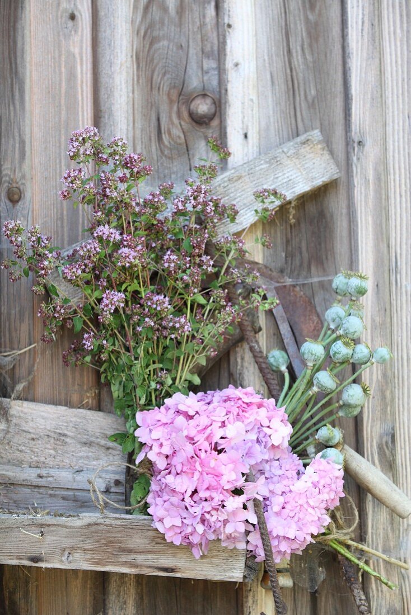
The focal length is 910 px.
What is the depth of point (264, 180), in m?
0.988
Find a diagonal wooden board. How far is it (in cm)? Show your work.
Location: (253, 174)
Endpoints: (56, 285), (327, 150)
Size in the image = sqrt((327 - 56)^2 + (285 - 150)^2) = 303 px
Physical size ≈ 33.2 cm
Distance = focal length * physical size / size in the image = 910 * 33.2 / 303 = 99.7 cm
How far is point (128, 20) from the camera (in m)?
1.022
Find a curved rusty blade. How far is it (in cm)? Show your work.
Location: (290, 313)
Endpoints: (265, 265), (304, 367)
Size in the image = sqrt((304 - 265)^2 + (367 - 265)^2) = 109 px
Physical size ≈ 11.9 cm
Distance = focal length * physical size / size in the image = 910 * 11.9 / 109 = 99.3 cm
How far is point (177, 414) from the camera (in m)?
0.858
